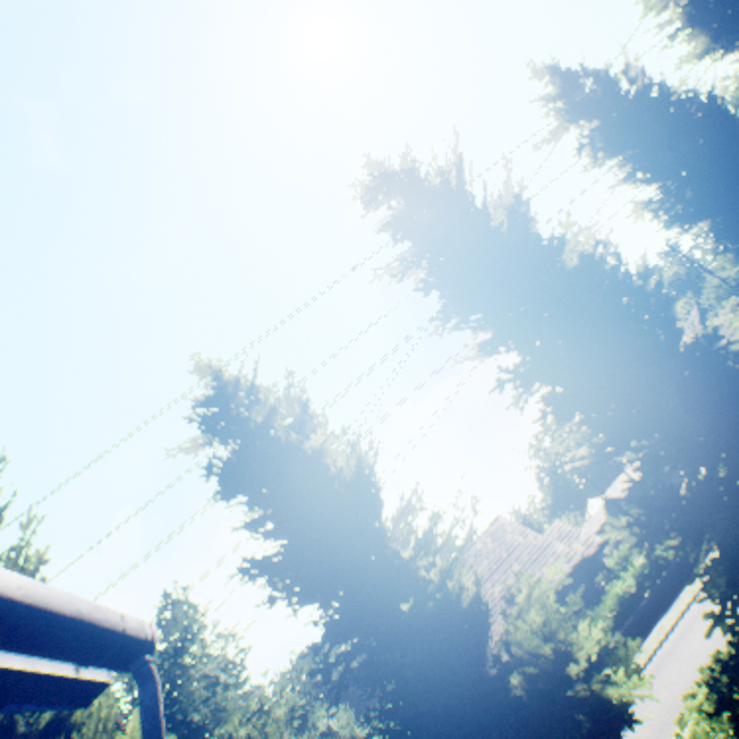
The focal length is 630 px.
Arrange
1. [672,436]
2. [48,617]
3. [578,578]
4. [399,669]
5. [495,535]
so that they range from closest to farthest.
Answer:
[48,617] → [399,669] → [672,436] → [578,578] → [495,535]

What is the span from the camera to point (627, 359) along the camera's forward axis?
1046 cm

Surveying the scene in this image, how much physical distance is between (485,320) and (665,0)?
41.3ft

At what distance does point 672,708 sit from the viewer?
15544 millimetres

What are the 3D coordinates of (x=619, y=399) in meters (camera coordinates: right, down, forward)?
(4.30, 0.44, 10.76)

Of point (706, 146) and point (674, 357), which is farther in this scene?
point (706, 146)

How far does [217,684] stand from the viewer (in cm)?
8800

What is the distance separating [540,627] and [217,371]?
643 cm

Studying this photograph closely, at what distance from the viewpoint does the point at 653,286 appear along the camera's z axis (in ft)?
35.6

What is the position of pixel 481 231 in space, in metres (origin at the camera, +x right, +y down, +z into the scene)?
(2.22, -2.75, 11.98)

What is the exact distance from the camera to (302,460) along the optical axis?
10444 mm

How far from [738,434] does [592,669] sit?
14.6 feet

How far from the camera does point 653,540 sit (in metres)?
10.1

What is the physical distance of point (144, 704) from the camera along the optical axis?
11.8 ft

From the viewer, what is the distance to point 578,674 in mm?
9100

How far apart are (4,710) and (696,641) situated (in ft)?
61.6

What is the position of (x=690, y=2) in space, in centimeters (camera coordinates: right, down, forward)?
(888, -1010, 1565)

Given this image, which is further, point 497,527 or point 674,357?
point 497,527

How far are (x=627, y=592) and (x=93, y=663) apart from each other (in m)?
26.6

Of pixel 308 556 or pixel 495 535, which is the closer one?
pixel 308 556

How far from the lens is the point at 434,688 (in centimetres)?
886

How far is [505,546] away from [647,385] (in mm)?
24613

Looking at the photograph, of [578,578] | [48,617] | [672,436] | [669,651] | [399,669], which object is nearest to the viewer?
[48,617]
